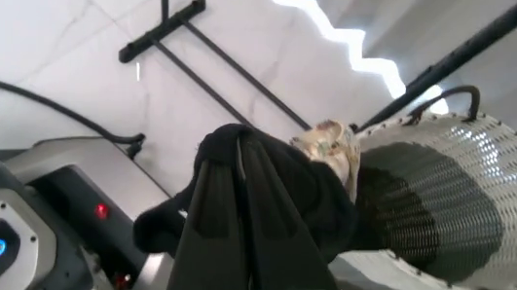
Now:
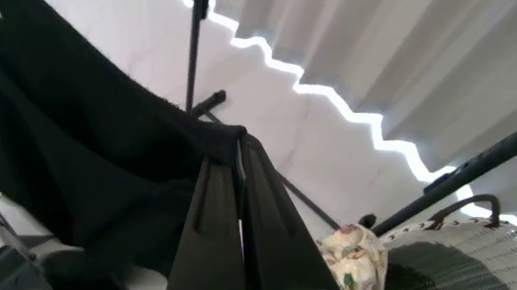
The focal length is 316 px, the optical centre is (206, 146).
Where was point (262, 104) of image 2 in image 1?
[245, 13]
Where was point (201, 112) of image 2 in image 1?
[179, 22]
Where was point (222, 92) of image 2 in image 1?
[201, 0]
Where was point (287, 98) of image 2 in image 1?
[269, 8]
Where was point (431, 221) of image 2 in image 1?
[410, 116]
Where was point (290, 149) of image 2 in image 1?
[274, 61]
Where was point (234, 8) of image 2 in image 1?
out of view
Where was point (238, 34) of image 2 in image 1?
out of view
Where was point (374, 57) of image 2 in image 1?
out of view
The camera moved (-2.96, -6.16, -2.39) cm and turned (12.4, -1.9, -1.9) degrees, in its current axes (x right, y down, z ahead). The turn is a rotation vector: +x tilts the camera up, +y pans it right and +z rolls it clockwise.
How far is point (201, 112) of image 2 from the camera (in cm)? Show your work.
Match in image 1: (179, 22)
Lens distortion: small
Without the rotation = (179, 22) rotated by (-12.4, 1.9, 1.9) degrees = (194, 95)
Parallax in y = 95 - 112 = -17 px
Pixels from centre = 95 - 146 = -51 px
Depth = (focal length * move down - pixels from centre * move ahead) / parallax = (316 * (-6.16) - (-51) * (-2.39)) / (-17) = (-1946.56 - 121.89) / (-17) = -2068.45 / (-17) = 121.7 cm
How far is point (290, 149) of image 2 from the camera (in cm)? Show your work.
Match in image 1: (274, 61)
Lens distortion: small
Without the rotation = (274, 61) rotated by (-12.4, 1.9, 1.9) degrees = (284, 133)
Parallax in y = 133 - 149 = -16 px
Pixels from centre = 133 - 146 = -13 px
Depth = (focal length * move down - pixels from centre * move ahead) / parallax = (316 * (-6.16) - (-13) * (-2.39)) / (-16) = (-1946.56 - 31.07) / (-16) = -1977.63 / (-16) = 123.6 cm
